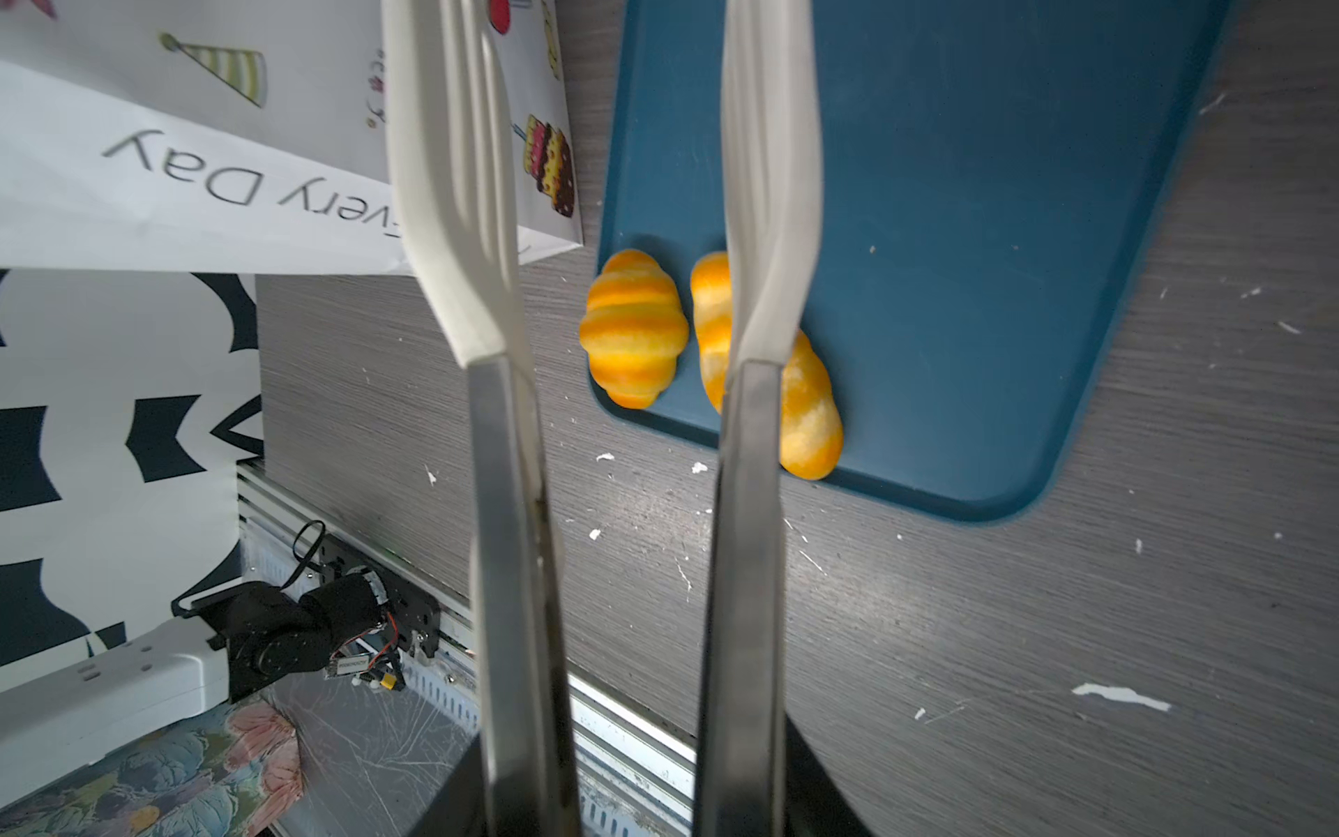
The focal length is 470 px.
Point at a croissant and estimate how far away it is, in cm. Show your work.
Position in the image: (634, 323)
Endpoints: (586, 311), (683, 349)
Span in the image = √((683 − 586)² + (349 − 311)²) = 104 px
Real span ≈ 6.2 cm
Distance = focal length × real span ÷ span in the image = 470 × 6.2 ÷ 104 = 28.0 cm
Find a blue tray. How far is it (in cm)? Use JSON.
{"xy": [1006, 117], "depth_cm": 21.4}
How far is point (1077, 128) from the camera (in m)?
0.204
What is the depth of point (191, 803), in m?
0.562
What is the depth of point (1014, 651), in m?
0.247
